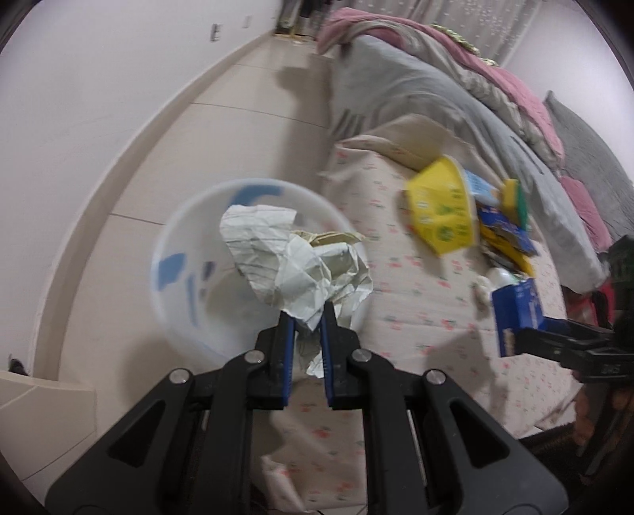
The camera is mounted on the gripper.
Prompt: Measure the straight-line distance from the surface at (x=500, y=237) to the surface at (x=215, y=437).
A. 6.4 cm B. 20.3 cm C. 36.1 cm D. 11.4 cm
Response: C

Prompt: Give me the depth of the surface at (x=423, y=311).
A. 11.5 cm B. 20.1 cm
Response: B

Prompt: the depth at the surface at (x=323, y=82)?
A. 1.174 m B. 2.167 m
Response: A

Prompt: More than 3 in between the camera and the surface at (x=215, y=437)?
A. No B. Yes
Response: A

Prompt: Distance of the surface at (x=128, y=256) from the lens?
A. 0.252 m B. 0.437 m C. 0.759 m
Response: B

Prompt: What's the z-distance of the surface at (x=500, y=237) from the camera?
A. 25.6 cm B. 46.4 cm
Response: A

